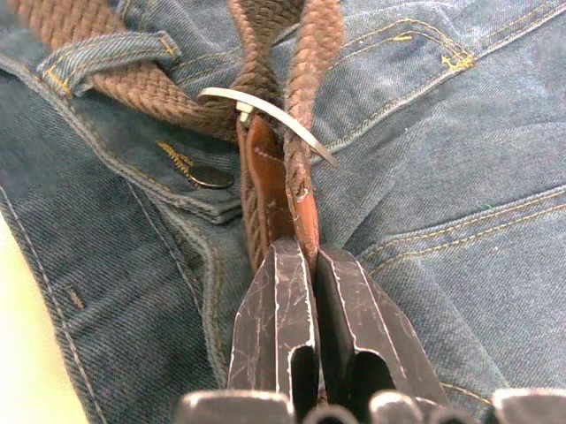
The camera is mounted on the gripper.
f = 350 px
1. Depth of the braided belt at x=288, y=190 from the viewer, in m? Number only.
0.096
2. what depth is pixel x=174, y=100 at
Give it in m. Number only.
0.121
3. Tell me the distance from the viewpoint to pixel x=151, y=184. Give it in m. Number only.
0.119
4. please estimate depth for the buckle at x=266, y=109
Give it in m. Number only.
0.098
